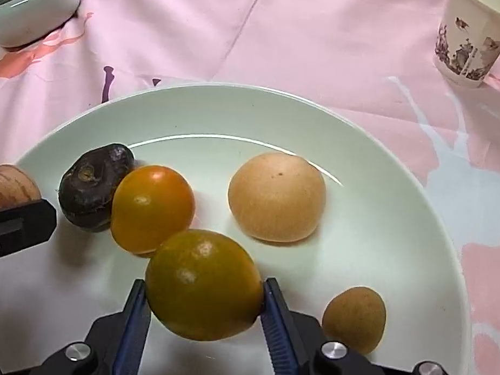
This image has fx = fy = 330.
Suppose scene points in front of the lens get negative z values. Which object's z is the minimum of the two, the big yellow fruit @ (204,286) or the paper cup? the paper cup
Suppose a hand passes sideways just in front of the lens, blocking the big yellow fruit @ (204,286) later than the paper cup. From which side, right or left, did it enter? right
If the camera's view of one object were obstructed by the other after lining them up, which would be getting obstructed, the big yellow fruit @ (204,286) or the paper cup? the paper cup
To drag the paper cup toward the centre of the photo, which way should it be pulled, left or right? left
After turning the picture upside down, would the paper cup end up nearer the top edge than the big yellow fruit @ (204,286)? no
